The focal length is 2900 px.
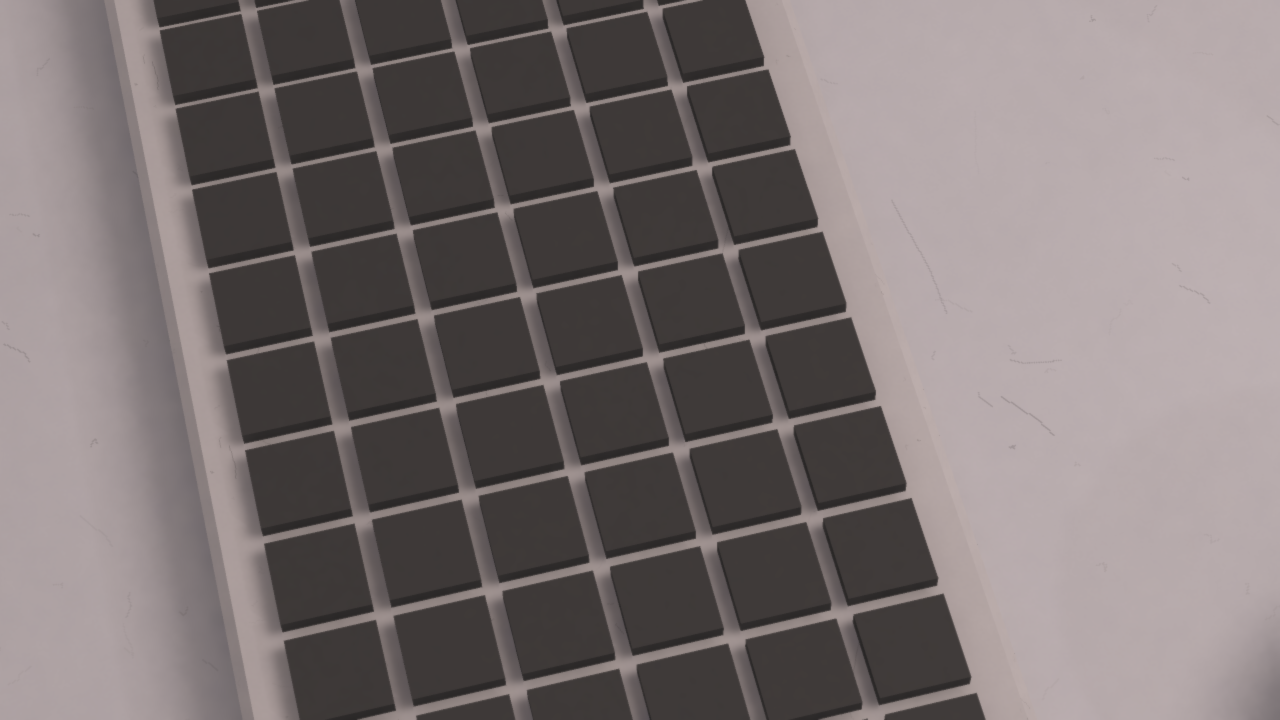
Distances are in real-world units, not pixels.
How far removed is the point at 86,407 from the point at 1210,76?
0.227m

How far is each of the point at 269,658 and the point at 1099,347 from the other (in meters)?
0.164

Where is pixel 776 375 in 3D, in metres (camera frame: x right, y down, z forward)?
(0.024, 0.003, 0.518)

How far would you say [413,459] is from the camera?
509 mm

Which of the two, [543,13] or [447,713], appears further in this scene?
[543,13]

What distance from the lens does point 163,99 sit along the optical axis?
0.553m

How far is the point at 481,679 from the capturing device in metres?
0.487

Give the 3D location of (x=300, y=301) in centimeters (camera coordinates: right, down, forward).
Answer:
(-6.2, -1.1, 52.6)

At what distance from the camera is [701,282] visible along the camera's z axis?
0.527m

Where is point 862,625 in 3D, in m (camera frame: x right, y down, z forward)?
(0.038, 0.045, 0.491)

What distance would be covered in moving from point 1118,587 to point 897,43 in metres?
0.125

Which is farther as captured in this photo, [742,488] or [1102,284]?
[1102,284]

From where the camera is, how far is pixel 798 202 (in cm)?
53.5

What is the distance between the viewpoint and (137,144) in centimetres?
54.8

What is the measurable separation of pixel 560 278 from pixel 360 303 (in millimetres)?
37

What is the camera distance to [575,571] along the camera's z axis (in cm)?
50.1

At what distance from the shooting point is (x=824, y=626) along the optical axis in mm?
491

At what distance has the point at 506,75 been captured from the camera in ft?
1.807

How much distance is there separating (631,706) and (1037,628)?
75 millimetres

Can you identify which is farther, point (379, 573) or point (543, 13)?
point (543, 13)

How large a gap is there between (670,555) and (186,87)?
13.5cm
